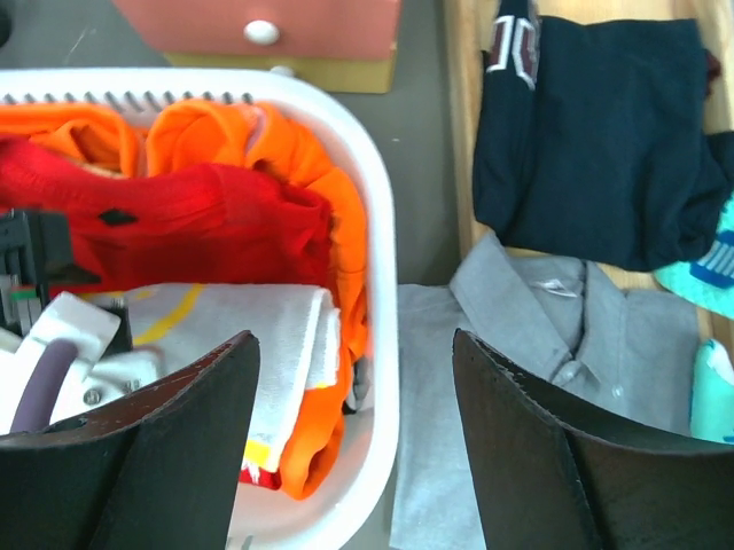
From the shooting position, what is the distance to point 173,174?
0.820 ft

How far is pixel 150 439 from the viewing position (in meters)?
0.072

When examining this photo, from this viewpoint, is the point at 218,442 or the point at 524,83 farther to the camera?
the point at 524,83

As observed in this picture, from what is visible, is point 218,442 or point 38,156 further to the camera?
point 38,156

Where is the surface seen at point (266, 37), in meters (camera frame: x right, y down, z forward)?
(-0.069, -0.167, 0.308)

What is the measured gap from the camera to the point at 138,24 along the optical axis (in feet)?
1.013

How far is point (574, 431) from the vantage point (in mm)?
71

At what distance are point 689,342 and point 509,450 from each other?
1.240 feet

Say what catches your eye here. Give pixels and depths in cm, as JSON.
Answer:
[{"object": "grey shirt", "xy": [539, 332], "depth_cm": 32.2}, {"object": "navy garment", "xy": [596, 126], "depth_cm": 37.9}]

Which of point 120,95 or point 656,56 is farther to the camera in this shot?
point 656,56

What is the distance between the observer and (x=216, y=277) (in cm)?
29.6

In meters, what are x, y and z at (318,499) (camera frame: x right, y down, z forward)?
(-0.029, 0.131, 0.266)

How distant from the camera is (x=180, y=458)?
0.084 m

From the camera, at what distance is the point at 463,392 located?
0.437 feet

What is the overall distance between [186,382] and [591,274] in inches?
14.40

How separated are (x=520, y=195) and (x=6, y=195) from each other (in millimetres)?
348

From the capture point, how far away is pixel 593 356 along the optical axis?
1.093 feet
